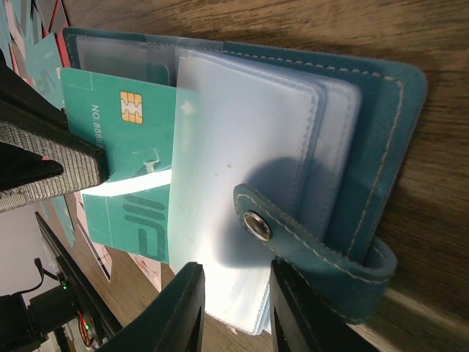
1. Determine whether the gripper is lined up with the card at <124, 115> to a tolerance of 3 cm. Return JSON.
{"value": false}
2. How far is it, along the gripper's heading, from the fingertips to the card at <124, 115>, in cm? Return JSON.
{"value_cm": 3.2}
